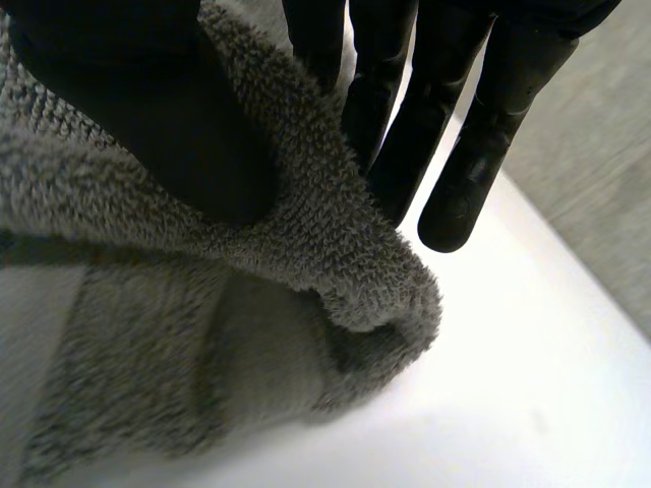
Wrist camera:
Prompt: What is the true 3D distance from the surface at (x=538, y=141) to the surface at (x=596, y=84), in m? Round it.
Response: Close to 0.10 metres.

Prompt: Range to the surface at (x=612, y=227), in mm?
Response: 507 millimetres or so.

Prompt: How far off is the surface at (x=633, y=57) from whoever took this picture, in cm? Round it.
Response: The surface at (x=633, y=57) sits about 50 centimetres away.

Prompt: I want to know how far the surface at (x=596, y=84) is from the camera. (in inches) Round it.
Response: Roughly 21 inches.

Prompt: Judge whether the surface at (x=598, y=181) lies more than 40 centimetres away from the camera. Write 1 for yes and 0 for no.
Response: 1

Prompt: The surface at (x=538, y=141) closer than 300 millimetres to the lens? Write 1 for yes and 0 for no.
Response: 0

